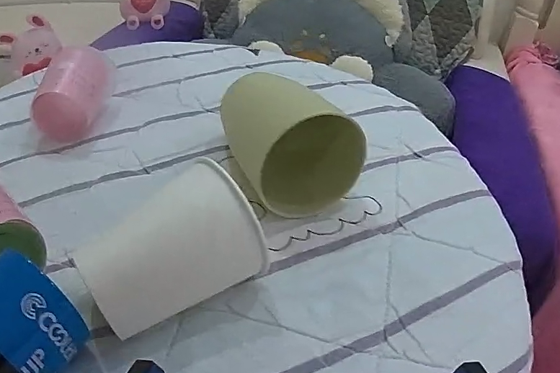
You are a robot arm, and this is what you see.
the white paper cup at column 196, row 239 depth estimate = 20.5 centimetres.
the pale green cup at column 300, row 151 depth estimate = 30.7 centimetres.
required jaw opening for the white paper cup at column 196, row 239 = 5.7 centimetres.
